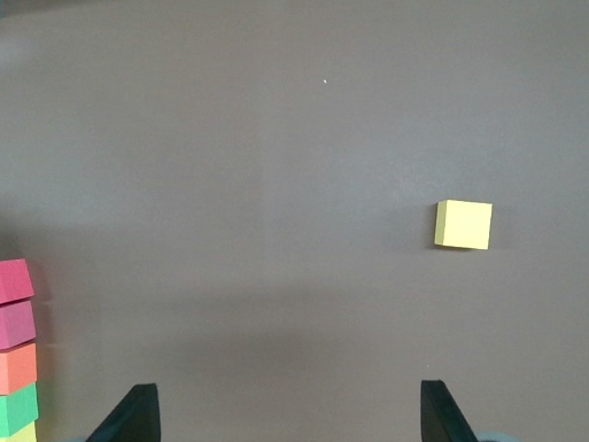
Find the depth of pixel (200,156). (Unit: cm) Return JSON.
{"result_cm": 68.7}
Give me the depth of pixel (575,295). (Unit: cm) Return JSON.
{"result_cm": 62.3}
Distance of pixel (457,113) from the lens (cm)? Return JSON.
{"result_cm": 64.4}
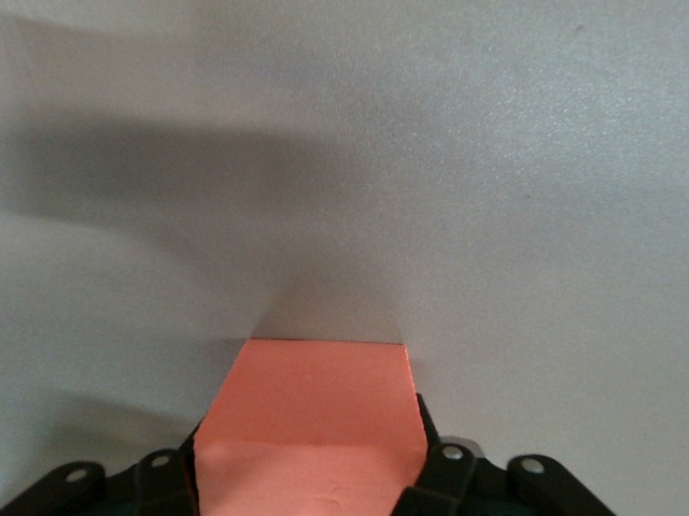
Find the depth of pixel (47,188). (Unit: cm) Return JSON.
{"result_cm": 14.8}
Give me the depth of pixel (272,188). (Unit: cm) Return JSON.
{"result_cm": 14.7}
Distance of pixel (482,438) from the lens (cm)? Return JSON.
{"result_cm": 17.7}
